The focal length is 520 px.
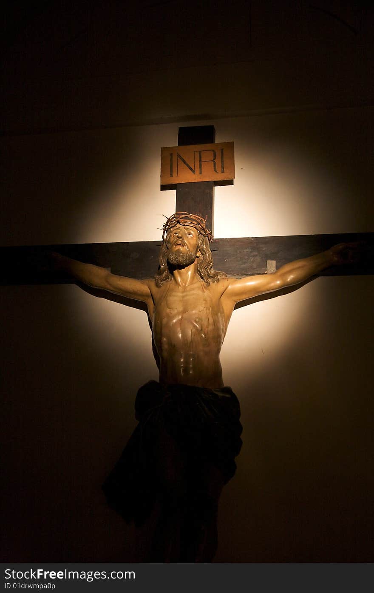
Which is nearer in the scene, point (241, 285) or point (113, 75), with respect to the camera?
point (241, 285)

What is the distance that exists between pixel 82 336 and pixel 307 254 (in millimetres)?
1457

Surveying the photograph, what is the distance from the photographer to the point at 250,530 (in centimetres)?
284

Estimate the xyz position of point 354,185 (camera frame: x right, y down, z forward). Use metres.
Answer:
(1.03, -0.68, 3.18)

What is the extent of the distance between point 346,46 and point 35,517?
3.50m

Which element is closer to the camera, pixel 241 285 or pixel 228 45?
pixel 241 285

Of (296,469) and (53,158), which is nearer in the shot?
(296,469)

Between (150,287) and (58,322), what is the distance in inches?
27.6

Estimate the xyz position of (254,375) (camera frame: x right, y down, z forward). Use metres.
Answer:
(0.39, 0.46, 3.04)

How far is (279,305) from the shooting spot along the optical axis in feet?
10.1

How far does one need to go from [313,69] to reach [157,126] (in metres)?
1.08

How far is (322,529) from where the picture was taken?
9.14 feet

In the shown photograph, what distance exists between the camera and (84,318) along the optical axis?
3270 millimetres

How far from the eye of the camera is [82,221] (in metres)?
3.43

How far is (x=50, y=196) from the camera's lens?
3.51 meters

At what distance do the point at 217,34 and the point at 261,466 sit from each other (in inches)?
111

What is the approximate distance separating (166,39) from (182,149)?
2.99 feet

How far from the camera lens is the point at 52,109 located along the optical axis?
360 centimetres

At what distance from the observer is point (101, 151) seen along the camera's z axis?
3.53m

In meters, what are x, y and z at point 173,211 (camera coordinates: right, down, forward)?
(-0.09, -0.54, 3.31)

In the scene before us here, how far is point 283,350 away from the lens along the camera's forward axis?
304 cm
